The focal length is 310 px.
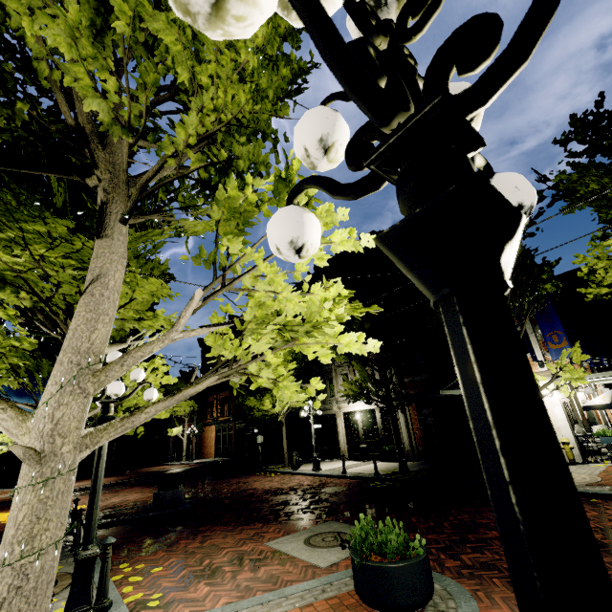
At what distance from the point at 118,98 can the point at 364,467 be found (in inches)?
701

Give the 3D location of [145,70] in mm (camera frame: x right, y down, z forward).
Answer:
(-1323, -1947, 2527)

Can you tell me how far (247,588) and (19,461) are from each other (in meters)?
44.5

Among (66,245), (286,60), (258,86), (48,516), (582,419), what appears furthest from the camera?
(582,419)

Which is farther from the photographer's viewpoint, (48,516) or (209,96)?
(209,96)

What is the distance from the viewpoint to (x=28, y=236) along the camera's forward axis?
3229 millimetres

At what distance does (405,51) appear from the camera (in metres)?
1.14

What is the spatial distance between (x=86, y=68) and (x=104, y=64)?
0.45 feet

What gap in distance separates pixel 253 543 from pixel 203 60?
342 inches

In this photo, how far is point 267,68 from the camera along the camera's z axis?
3.34 m

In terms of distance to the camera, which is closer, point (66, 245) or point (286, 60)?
point (66, 245)

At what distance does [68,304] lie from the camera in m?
2.88

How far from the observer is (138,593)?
5.13 meters

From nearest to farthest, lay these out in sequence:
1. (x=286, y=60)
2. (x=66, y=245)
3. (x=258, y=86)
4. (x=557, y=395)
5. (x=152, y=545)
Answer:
(x=258, y=86) → (x=66, y=245) → (x=286, y=60) → (x=152, y=545) → (x=557, y=395)

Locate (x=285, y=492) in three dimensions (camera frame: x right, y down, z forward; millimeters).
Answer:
(-825, 7503, 12281)

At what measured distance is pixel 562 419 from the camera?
475 inches

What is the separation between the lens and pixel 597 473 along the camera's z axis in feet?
32.0

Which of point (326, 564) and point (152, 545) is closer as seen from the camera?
point (326, 564)

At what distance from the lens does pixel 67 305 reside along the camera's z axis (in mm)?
2857

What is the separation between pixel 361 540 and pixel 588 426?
49.8 ft

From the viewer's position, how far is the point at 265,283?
2.53m

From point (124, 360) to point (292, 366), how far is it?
5.33 feet

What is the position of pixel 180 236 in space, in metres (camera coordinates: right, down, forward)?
(-1.93, -1.07, 4.70)
